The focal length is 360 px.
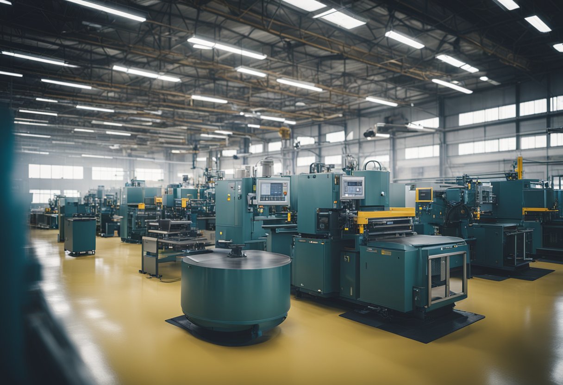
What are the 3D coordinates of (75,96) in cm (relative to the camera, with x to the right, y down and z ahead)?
(-791, -369, 1373)

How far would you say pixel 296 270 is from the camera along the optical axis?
18.3 ft

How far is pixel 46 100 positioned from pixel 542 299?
17015 millimetres

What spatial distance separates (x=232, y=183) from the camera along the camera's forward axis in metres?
6.63

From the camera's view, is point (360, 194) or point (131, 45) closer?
point (360, 194)

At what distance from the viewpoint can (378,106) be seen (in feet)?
55.9

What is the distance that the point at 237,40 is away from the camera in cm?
1090

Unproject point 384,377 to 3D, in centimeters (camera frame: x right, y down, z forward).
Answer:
(91, 162, 314)

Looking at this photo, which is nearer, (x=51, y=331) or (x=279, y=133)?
(x=51, y=331)

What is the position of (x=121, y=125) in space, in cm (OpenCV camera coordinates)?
(-762, -321, 1700)

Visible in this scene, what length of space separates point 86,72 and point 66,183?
1348 cm

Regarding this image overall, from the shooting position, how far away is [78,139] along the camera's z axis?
22141mm

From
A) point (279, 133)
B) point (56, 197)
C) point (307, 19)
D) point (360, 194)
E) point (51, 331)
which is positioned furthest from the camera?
point (56, 197)

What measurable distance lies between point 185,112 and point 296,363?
51.1ft

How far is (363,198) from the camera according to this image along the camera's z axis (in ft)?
17.4

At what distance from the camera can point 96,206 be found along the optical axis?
51.2ft

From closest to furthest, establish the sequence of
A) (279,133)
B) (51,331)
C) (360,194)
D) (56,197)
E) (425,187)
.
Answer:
(51,331)
(360,194)
(425,187)
(279,133)
(56,197)

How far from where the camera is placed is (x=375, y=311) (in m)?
4.86

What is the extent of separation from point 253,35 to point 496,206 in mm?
8007

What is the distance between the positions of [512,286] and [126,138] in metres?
22.5

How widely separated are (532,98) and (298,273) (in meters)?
11.9

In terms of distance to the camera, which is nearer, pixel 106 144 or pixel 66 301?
pixel 66 301

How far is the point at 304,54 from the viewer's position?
39.5ft
